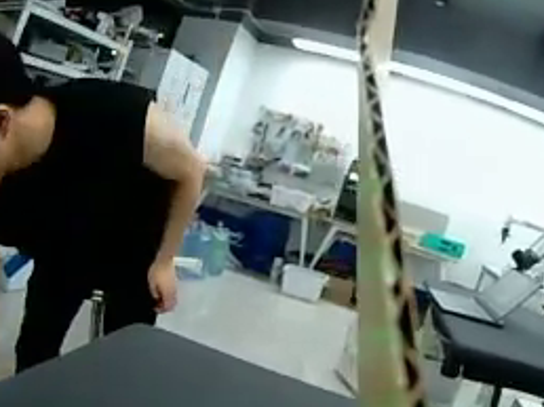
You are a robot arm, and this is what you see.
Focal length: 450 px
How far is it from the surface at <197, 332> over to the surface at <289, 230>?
2.03 m
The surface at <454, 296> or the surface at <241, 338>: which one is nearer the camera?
the surface at <454, 296>
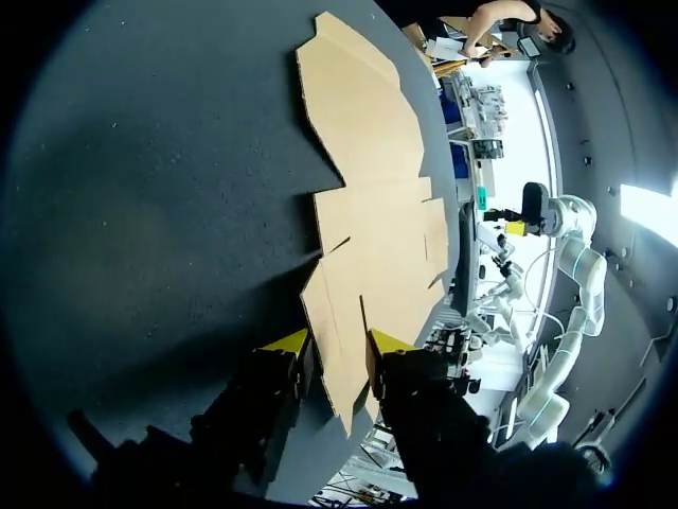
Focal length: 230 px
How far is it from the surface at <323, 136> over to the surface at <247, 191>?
0.07 m
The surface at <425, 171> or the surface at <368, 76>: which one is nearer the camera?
the surface at <368, 76>
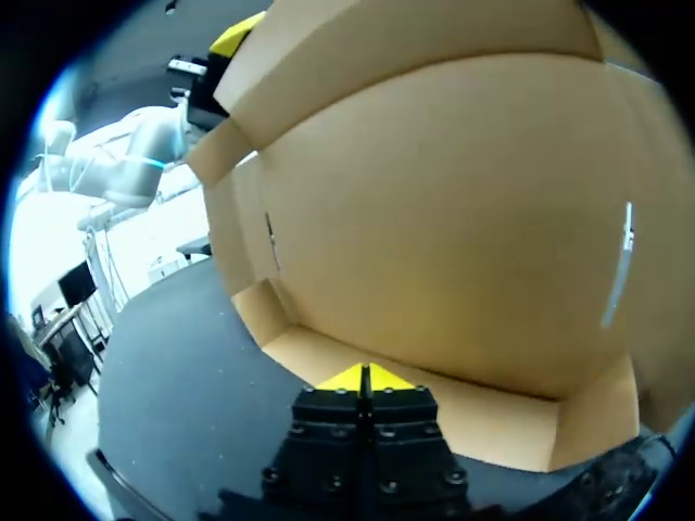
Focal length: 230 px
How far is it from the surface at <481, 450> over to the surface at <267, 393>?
0.12 m
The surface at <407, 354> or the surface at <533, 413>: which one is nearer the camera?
the surface at <533, 413>
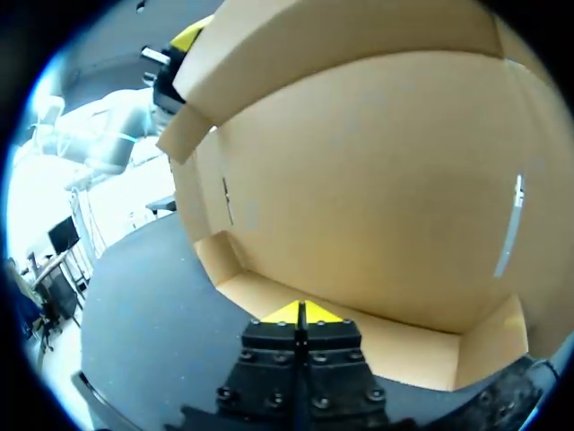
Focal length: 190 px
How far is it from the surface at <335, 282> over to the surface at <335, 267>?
0.01 m
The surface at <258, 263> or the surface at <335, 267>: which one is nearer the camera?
the surface at <335, 267>
